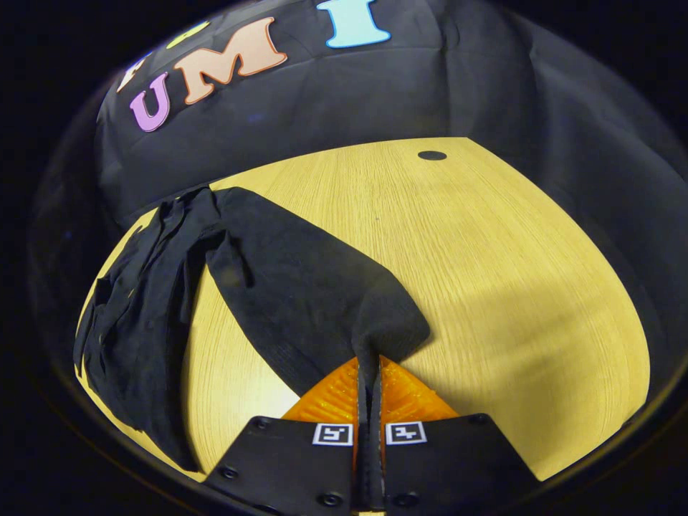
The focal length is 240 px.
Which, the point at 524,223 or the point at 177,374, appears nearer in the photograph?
the point at 177,374

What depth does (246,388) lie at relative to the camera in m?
0.153

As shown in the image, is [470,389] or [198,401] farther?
[198,401]

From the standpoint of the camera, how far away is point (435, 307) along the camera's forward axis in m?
0.173

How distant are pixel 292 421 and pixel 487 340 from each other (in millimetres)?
146

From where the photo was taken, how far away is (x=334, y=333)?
0.170 m

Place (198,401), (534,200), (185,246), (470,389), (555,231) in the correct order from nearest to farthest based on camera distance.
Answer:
(470,389), (198,401), (555,231), (534,200), (185,246)

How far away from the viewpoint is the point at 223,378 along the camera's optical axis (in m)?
0.164

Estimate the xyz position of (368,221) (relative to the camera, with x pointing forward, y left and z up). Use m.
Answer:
(0.270, -0.027, 0.049)

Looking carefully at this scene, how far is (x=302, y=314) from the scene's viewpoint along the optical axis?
188 mm

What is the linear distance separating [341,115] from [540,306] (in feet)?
2.049

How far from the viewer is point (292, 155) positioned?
0.624 meters

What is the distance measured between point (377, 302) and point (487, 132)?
2.047 feet

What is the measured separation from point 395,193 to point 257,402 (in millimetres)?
312

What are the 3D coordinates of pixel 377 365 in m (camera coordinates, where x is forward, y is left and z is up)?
(0.128, -0.019, -0.073)

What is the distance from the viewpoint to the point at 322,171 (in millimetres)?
413

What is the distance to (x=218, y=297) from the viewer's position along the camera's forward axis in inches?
9.34

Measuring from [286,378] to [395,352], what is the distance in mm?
83

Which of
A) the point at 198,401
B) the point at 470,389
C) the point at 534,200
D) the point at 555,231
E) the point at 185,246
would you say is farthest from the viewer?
the point at 185,246

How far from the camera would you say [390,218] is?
26.6 cm

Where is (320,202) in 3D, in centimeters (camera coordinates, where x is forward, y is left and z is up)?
(32.7, 3.3, 9.0)

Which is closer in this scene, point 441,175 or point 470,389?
point 470,389

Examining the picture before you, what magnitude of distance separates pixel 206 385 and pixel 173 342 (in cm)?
6.4
